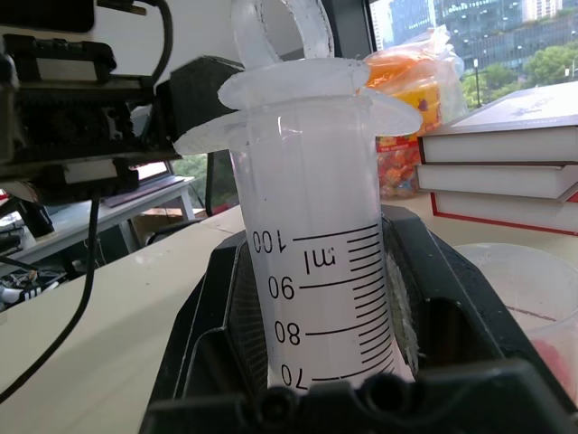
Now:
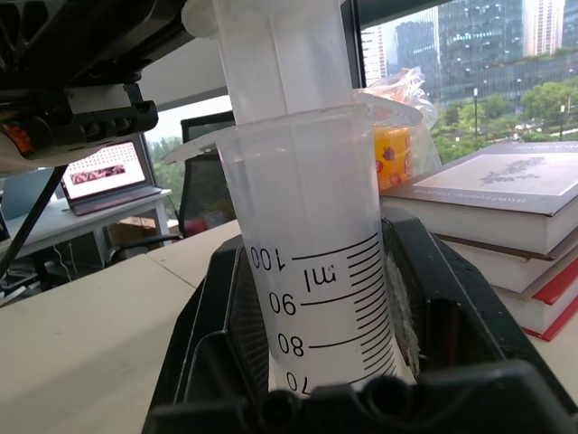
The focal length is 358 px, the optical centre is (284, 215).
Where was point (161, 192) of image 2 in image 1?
[184, 180]
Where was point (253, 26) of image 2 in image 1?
out of view
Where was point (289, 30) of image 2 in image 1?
out of view
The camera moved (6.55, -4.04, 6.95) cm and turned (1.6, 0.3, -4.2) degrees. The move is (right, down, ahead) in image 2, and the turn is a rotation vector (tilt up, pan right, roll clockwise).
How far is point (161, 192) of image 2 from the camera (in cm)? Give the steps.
Same point in image 1: (184, 180)
Lens distortion: small
With the camera's turn undone = (184, 180) rotated by (-1.6, -0.3, 4.2) degrees = (185, 183)
Disparity in x = 185 - 161 = 24 px
Pixels from centre = 185 - 284 = -99 px
Depth = (focal length * move right - pixels from centre * move ahead) / disparity = (358 * 6.55 - (-99) * 6.95) / 24 = (2344.9 - (-688.05)) / 24 = 3032.95 / 24 = 126.4 cm
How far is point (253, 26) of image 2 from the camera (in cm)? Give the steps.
Same point in image 1: out of view, so can't triangulate
Depth ~ 6.9 cm
